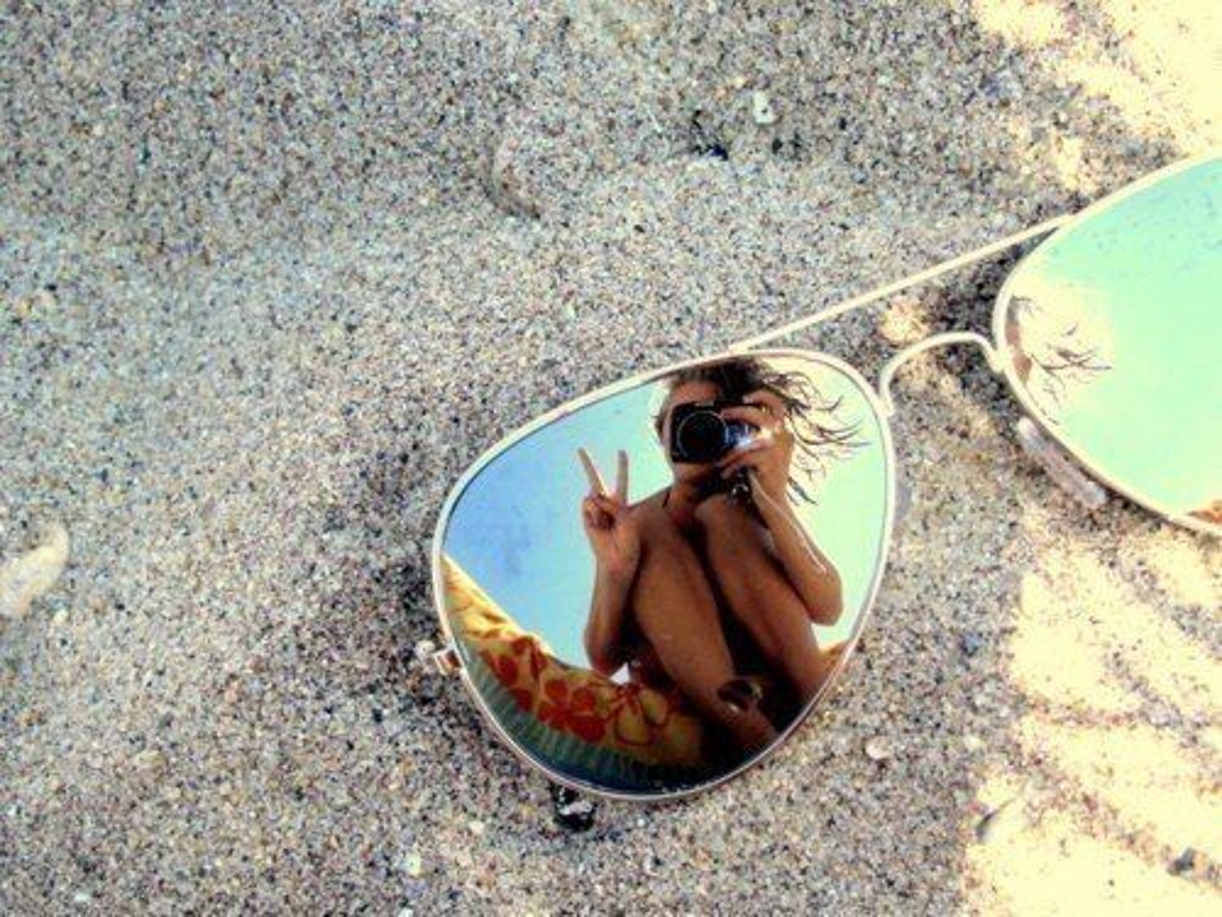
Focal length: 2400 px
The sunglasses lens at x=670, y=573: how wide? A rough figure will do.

Around 0.06 meters.

